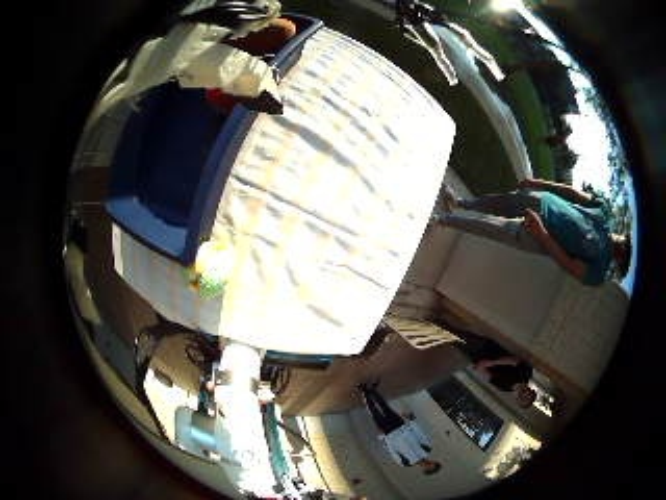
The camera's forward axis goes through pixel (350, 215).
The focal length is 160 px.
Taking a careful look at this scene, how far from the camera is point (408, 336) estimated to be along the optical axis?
413 millimetres

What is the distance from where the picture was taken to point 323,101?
8.88 inches

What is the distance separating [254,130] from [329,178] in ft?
0.49

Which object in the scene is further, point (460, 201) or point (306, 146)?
point (460, 201)

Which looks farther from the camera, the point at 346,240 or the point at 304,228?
the point at 346,240

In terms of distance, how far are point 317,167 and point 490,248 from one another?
5.602 feet

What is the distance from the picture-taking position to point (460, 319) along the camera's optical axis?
1.45 m

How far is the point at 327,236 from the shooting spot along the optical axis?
27.5 centimetres

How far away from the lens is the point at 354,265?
30.5cm

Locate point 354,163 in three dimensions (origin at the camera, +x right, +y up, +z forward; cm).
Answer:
(1.1, 11.8, 26.7)

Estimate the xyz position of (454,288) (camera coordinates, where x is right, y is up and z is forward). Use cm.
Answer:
(108.7, -60.0, 135.2)

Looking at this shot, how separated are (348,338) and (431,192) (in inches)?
16.13

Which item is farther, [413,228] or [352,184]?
[413,228]

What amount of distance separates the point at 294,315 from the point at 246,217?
0.676ft

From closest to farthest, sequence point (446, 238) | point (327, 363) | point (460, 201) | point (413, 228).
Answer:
point (413, 228) → point (327, 363) → point (460, 201) → point (446, 238)

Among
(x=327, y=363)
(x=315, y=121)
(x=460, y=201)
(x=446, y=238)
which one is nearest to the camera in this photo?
(x=315, y=121)

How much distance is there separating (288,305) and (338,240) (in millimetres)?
158

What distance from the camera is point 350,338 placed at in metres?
0.34

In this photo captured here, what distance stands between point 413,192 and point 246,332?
0.47 m

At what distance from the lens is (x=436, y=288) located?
1.53 metres

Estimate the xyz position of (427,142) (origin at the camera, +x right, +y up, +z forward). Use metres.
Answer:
(0.188, 0.207, 0.318)

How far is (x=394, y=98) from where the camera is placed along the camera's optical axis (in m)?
0.27

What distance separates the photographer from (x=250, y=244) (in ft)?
0.76
